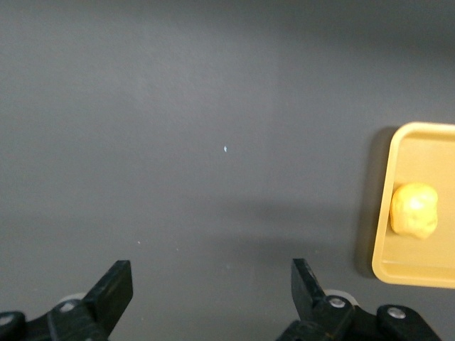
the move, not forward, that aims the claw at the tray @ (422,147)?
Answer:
Go 33 centimetres right and 8 centimetres up.
